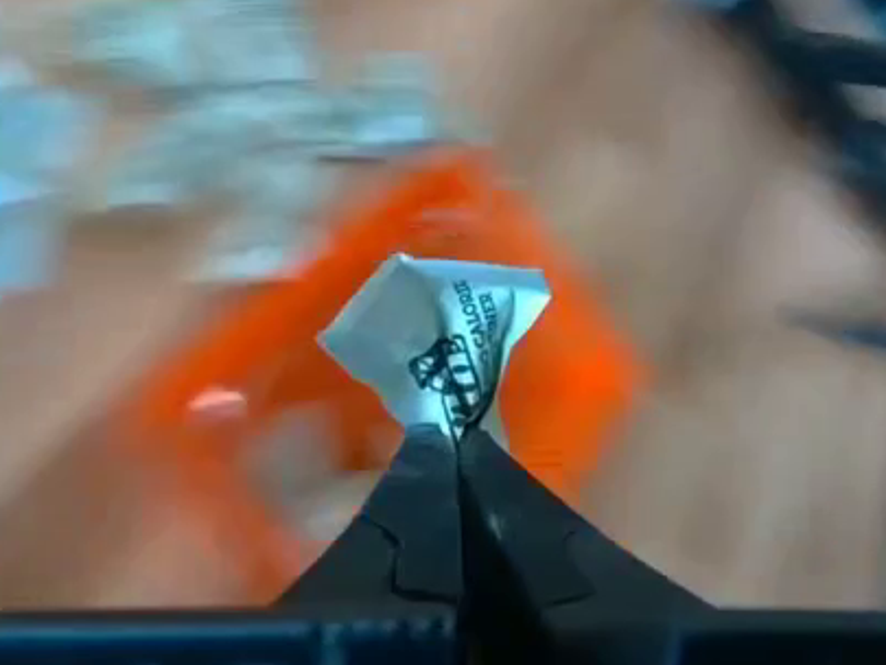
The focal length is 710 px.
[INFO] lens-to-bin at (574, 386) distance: 27.6 cm
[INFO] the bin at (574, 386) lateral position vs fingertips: right: 6.0 cm
